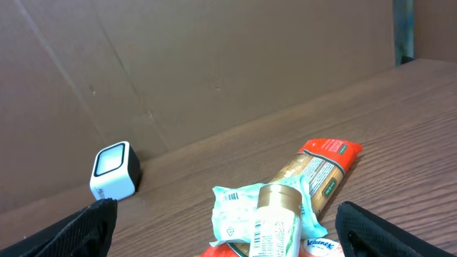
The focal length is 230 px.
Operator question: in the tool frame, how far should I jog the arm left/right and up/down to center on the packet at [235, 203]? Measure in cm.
1.1 cm to the right and 13.6 cm down.
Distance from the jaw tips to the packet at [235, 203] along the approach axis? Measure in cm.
About 15.2 cm.
